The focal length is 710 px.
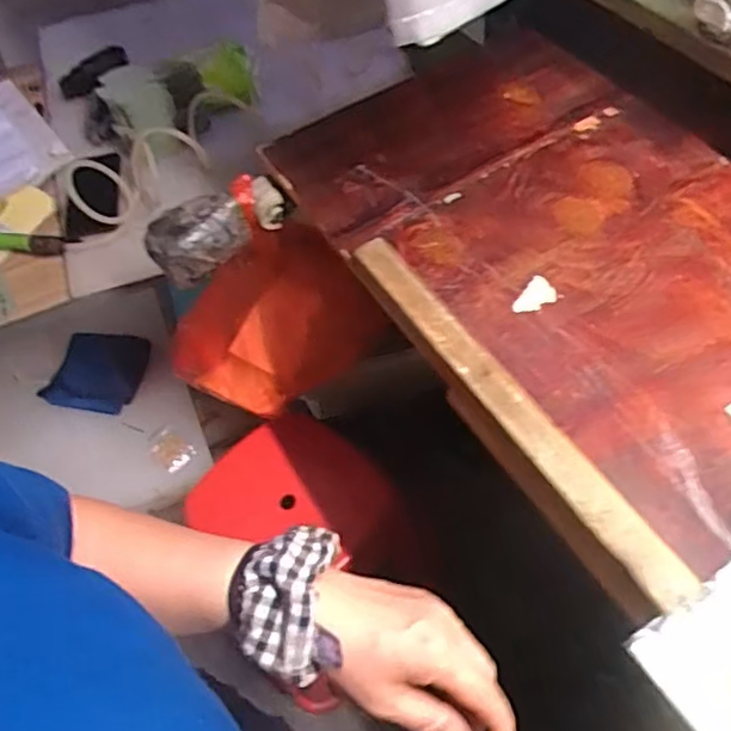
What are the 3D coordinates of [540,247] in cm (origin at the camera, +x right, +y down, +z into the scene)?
(16.5, -11.1, 67.2)

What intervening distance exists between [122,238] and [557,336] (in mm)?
606

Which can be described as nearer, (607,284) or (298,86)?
(607,284)

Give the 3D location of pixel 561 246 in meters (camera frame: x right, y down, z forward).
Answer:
(0.186, -0.112, 0.672)

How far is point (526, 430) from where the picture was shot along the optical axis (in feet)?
1.779

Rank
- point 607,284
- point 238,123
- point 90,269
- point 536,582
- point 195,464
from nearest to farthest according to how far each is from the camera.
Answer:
point 607,284 → point 90,269 → point 238,123 → point 195,464 → point 536,582

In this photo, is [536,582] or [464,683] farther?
[536,582]

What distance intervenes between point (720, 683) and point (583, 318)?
30.0 cm

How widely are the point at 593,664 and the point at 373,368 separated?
2.132 ft

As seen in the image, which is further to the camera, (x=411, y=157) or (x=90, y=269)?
(x=90, y=269)

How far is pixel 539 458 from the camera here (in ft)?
1.741

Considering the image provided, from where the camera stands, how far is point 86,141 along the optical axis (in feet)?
3.425

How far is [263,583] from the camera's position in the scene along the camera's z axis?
40.7 centimetres

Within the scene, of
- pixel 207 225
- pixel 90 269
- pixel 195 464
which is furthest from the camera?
pixel 195 464

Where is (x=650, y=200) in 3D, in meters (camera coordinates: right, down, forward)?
(0.277, -0.161, 0.692)

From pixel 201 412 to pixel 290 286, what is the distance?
489 mm

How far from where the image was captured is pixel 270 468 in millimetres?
1073

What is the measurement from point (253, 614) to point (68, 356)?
1049 millimetres

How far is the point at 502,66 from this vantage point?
2.696 feet

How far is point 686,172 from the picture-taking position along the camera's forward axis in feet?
2.329

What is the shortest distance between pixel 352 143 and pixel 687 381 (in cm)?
40.7

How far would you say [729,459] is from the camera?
540 millimetres

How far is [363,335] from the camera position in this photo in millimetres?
973
